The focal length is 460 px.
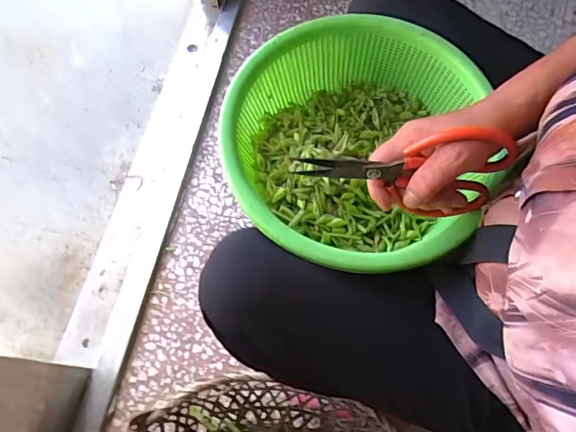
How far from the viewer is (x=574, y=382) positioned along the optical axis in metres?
0.237

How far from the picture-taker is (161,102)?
998 millimetres

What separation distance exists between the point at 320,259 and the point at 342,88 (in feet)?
0.839

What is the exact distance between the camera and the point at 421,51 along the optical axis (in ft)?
1.632

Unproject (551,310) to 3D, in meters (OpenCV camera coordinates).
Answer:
(0.149, 0.053, 0.258)

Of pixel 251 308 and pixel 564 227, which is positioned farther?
pixel 251 308

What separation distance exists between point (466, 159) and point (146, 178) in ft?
2.397

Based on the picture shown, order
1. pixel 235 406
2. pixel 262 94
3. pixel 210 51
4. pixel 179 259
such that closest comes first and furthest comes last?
pixel 262 94, pixel 235 406, pixel 179 259, pixel 210 51

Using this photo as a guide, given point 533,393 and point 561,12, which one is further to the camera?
point 561,12

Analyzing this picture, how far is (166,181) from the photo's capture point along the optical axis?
92.9cm

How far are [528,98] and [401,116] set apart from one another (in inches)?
8.34

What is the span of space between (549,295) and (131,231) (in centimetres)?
76.8

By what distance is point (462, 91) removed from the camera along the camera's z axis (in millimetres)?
491

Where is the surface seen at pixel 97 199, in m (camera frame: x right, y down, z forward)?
(-0.378, -0.034, 0.921)

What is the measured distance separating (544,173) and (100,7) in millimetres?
1163

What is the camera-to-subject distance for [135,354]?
0.807 meters

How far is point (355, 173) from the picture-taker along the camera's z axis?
0.384 metres

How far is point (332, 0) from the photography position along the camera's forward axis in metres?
1.072

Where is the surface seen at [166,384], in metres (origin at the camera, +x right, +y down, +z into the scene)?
(-0.201, 0.277, 0.787)

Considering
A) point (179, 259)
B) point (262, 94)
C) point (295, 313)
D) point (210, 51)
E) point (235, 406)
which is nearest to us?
point (295, 313)

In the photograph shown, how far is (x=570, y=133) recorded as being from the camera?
0.285 m

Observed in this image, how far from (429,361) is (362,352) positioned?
0.058m
